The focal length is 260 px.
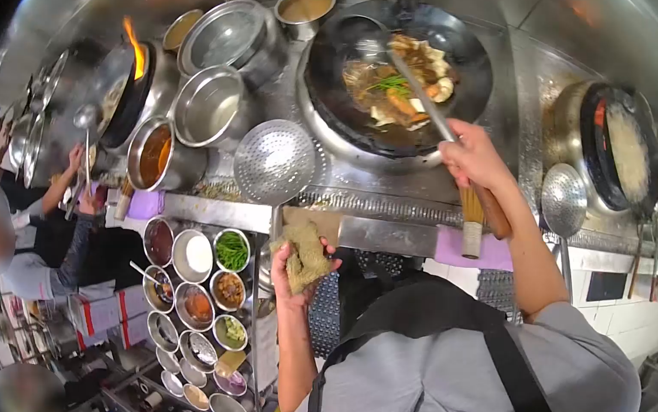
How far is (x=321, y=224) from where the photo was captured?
0.676 m

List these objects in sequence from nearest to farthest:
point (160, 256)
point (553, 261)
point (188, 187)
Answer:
point (553, 261), point (160, 256), point (188, 187)

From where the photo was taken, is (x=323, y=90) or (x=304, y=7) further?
(x=304, y=7)

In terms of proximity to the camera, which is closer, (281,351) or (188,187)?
(281,351)

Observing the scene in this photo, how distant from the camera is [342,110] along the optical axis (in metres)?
0.567

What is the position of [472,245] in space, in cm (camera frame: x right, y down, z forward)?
(34.5, 9.2, 56.2)

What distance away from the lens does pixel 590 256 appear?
1.799 feet

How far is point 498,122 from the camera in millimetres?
676

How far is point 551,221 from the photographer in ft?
2.096

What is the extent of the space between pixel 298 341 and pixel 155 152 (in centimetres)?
70.9

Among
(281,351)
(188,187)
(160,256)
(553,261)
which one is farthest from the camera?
(188,187)

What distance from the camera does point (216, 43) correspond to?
0.659 m

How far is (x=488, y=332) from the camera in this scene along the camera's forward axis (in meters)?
0.227

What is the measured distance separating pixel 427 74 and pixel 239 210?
62.5cm

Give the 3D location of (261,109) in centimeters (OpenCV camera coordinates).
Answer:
(-22.1, -30.9, 79.0)

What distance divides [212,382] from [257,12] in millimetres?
1219

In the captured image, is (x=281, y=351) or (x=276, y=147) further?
(x=276, y=147)

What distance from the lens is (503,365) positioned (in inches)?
6.85

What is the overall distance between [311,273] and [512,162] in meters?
0.663

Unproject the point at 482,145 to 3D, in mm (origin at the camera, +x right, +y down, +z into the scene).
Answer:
(218, -91, 326)

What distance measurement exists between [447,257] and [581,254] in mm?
536

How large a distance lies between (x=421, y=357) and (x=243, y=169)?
26.19 inches

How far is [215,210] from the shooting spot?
0.731 meters
